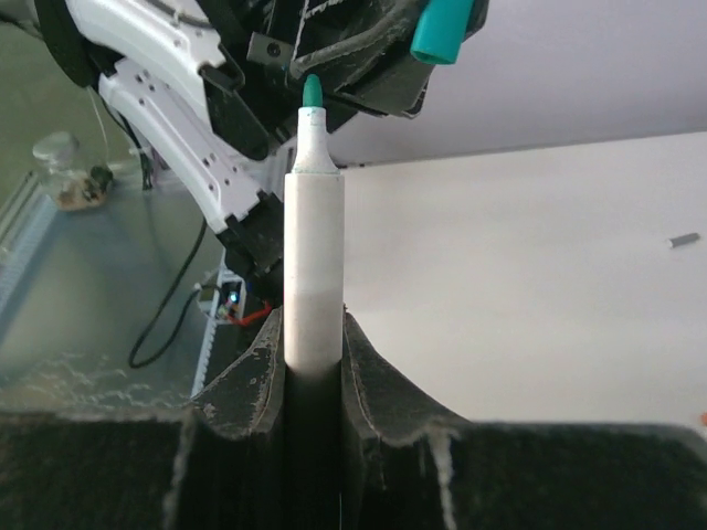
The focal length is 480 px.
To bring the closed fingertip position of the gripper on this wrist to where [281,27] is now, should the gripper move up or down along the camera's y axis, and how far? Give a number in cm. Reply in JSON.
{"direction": "up", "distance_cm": 11.9}

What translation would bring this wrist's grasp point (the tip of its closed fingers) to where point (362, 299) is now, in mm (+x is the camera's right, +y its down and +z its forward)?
(23, 27, 460)

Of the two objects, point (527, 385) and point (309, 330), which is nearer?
point (309, 330)

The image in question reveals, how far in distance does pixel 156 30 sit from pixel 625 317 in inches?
21.68

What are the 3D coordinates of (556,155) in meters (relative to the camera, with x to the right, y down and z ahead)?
(0.307, -0.167, 0.745)

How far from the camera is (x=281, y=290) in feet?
1.93

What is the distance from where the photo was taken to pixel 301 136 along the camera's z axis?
0.313ft

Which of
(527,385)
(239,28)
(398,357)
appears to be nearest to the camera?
(239,28)

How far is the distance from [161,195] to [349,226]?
0.34 metres

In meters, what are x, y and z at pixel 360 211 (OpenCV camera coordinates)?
(0.009, -0.080, 0.714)

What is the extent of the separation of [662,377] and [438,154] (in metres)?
0.49

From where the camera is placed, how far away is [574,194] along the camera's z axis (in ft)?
2.25

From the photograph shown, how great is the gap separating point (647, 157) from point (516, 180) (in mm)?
191

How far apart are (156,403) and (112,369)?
8.8 cm

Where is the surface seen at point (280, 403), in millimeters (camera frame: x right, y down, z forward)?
(-13, 24, 81)

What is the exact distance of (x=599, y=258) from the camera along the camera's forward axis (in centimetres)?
60.9

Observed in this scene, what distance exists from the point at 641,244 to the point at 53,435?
0.70 metres

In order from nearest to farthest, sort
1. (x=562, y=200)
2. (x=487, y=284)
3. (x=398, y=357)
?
1. (x=398, y=357)
2. (x=487, y=284)
3. (x=562, y=200)

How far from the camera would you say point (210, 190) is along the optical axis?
49.7 centimetres

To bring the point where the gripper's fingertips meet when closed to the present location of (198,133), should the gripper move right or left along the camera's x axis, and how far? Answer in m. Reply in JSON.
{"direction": "left", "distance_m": 0.153}

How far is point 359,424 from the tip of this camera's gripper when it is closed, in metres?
0.08

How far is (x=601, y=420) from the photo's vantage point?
48.3 centimetres

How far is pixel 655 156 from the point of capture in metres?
0.72

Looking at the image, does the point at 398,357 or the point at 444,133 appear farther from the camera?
the point at 444,133

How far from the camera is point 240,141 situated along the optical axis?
1.121 feet

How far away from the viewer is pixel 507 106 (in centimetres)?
77.6

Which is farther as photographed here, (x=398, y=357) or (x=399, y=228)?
(x=399, y=228)
